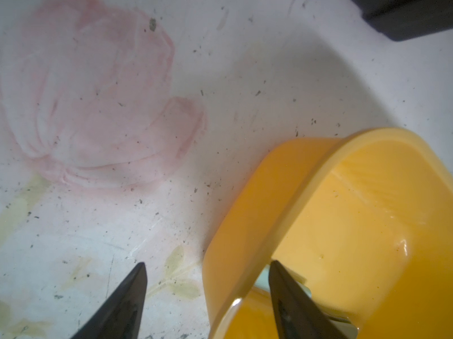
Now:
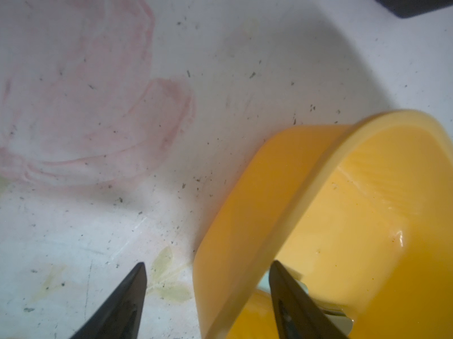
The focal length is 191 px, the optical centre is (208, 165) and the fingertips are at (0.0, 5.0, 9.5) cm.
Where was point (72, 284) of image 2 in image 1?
[96, 276]
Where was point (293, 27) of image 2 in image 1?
[294, 51]
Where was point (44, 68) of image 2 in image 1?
[84, 90]
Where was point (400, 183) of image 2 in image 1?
[398, 192]
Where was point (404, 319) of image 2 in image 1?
[410, 328]
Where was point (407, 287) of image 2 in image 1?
[412, 296]
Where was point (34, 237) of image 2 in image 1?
[67, 232]
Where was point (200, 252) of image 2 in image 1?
[208, 252]
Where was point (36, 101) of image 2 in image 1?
[76, 116]
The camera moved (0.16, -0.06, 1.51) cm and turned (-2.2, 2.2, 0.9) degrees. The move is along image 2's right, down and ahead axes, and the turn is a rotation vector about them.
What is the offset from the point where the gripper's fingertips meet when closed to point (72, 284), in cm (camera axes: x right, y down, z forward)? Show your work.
In image 1: (96, 276)
Lens distortion: small
With the camera's turn undone = (96, 276) rotated by (2.2, -2.2, -0.9) degrees = (90, 271)
Shift in x = 90 - 72 = 18 px
Pixels from centre = 90 - 208 = -118 px
Depth = (focal length · move right - pixels from centre · move ahead) / shift = (191 · 0.16 - (-118) · 1.51) / 18 = (30.56 - (-178.18)) / 18 = 208.74 / 18 = 11.6 cm
Right of the camera ≈ -8.3 cm
Down from the camera ≈ 6.9 cm
Offset = (right, down, depth) - fingertips = (-8.3, 6.9, 11.6) - (0.0, 5.0, 9.5) = (-8.3, 1.9, 2.1) cm
Between the fingers? no
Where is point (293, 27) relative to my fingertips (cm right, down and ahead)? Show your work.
In image 1: (294, 51)
Lens distortion: small
With the camera's turn undone = (294, 51) rotated by (2.2, -2.2, -0.9) degrees = (285, 41)
Shift in y = 41 - 27 = 14 px
Pixels from centre = 41 - 165 = -124 px
Depth = (focal length · move down - pixels from centre · move ahead) / shift = (191 · (-0.06) - (-124) · 1.51) / 14 = (-11.46 - (-187.24)) / 14 = 175.78 / 14 = 12.6 cm
Right of the camera ≈ 5.6 cm
Down from the camera ≈ -8.5 cm
Offset = (right, down, depth) - fingertips = (5.6, -8.5, 12.6) - (0.0, 5.0, 9.5) = (5.6, -13.5, 3.1) cm
Between the fingers? no
